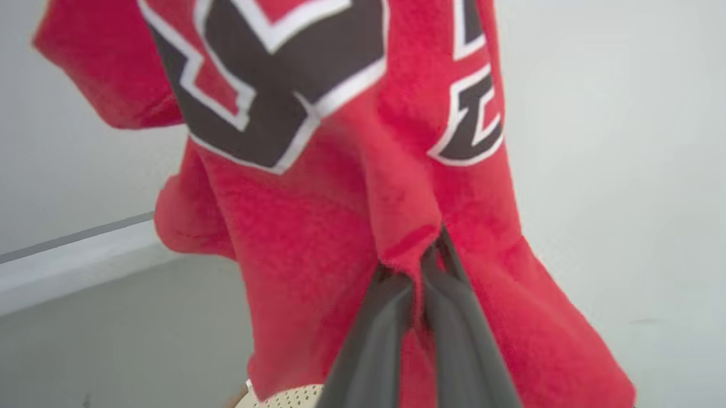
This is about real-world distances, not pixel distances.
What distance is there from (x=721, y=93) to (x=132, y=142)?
2.322 ft

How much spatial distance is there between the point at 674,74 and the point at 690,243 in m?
0.195

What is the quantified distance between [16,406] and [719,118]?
80.8 cm

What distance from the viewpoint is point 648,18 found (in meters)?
0.367

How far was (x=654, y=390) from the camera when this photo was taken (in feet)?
1.448

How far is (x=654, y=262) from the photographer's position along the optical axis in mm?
414

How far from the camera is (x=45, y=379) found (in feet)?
1.372

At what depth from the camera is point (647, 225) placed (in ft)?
1.350

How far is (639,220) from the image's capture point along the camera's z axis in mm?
420

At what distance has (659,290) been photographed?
1.356 ft

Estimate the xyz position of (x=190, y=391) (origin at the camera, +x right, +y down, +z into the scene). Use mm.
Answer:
(-204, 224, 433)

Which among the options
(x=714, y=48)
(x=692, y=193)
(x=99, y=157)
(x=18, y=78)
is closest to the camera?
(x=714, y=48)

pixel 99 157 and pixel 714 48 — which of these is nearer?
pixel 714 48

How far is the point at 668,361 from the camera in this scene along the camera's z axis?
0.418 meters

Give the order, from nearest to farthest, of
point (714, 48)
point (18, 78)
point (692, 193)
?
point (714, 48) → point (692, 193) → point (18, 78)

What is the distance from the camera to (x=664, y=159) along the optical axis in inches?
14.97

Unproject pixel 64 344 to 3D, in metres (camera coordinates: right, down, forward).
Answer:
(-0.362, 0.171, 0.451)

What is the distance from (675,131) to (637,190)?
8.3 cm

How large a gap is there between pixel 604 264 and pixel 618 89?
242 mm

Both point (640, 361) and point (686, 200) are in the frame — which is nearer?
point (686, 200)

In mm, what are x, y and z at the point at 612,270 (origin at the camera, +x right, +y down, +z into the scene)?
(354, 95, 467)

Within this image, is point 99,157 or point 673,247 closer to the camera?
point 673,247

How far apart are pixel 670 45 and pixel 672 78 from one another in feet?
0.115
